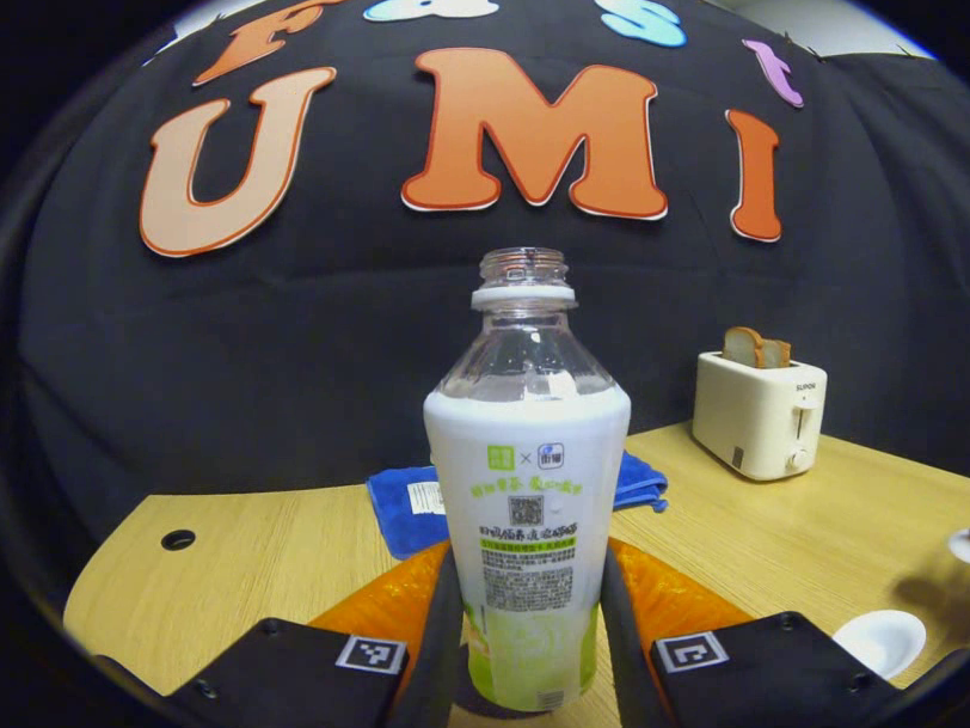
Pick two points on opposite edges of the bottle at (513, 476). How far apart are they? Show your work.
Real size ≈ 5.2 cm
Endpoints: (436, 466), (614, 491)
Apparent size = √((614 - 436)² + (491 - 466)²) = 180 px
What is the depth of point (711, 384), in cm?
55.9
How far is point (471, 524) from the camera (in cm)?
10.3
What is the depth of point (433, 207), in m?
0.429
